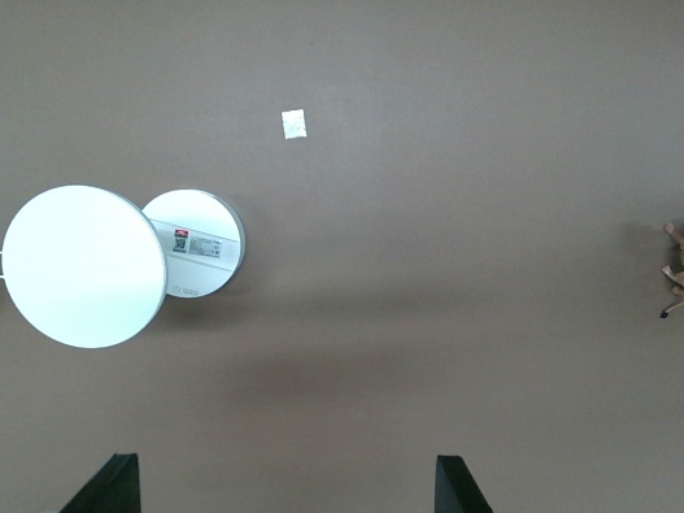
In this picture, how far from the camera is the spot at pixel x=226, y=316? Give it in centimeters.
58.0

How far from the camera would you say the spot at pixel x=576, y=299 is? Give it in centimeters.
60.3

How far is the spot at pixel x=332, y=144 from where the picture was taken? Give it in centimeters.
56.4

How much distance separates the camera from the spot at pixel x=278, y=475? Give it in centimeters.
60.7

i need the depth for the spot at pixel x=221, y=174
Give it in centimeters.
56.0

